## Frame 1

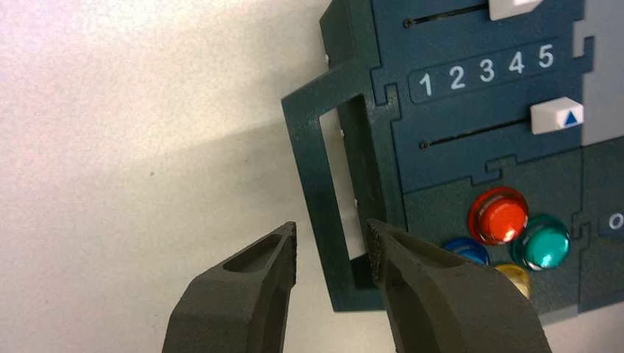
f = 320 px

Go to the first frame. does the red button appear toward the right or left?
right
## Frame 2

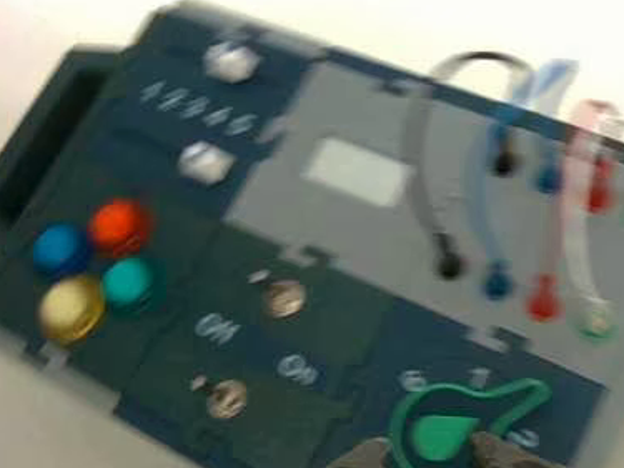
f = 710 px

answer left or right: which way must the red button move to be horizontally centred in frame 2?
right
